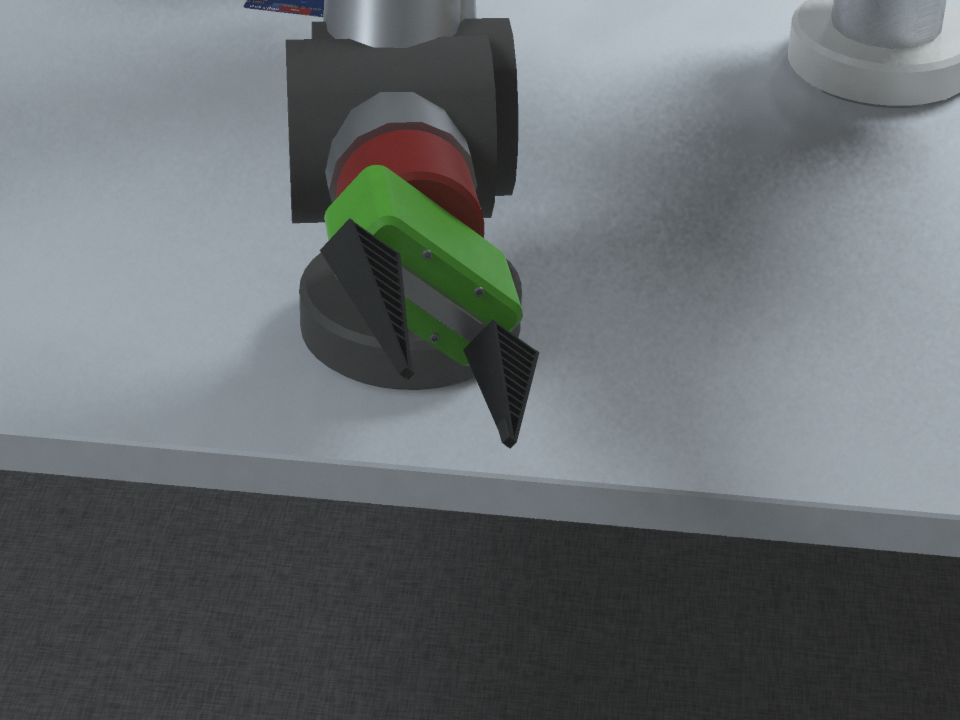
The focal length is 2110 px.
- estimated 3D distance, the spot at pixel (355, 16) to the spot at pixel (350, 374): 0.21 metres
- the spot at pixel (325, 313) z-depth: 1.24 metres
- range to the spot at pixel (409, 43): 1.15 metres
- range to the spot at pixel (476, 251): 1.05 metres
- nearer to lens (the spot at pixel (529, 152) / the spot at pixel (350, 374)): The spot at pixel (350, 374)
